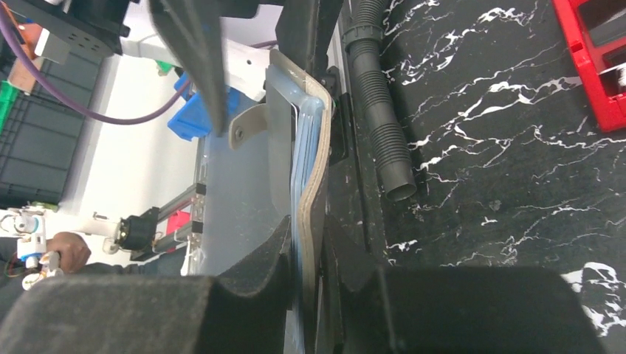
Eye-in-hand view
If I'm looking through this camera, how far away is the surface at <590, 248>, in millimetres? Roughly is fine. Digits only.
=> 279
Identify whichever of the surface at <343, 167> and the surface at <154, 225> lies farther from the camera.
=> surface at <154, 225>
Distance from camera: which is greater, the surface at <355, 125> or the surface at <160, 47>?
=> surface at <355, 125>
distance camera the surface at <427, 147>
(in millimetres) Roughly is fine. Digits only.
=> 423
